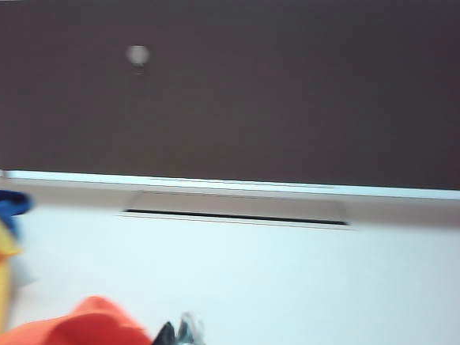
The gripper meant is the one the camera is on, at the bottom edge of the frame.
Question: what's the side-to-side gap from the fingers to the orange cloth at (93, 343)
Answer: left by 8.7 cm

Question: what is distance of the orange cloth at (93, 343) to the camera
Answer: 28.7 cm

